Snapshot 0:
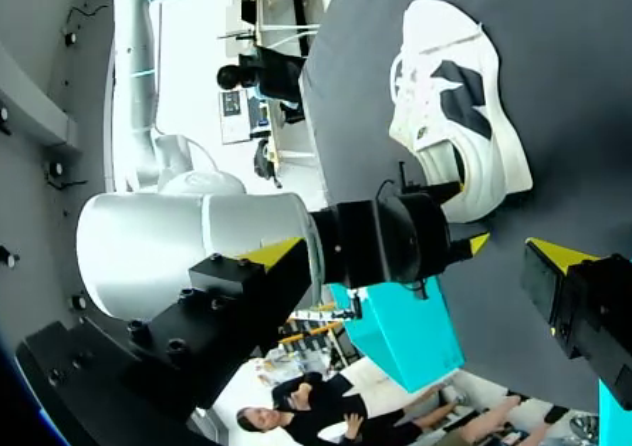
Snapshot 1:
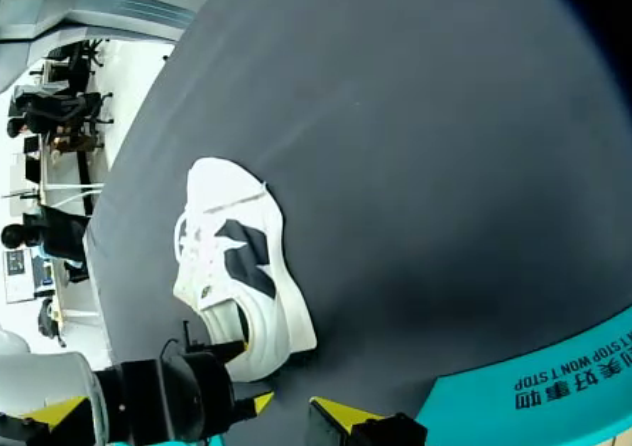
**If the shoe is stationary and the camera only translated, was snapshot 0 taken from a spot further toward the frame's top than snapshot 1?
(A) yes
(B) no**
B

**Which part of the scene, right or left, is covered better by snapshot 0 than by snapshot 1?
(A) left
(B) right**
A

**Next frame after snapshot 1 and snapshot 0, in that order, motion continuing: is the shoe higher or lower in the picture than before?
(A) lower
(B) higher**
B

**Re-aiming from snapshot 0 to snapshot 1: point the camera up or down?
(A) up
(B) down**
A

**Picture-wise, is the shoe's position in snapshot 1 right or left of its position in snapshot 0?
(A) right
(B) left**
B

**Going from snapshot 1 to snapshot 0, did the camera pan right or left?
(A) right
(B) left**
B

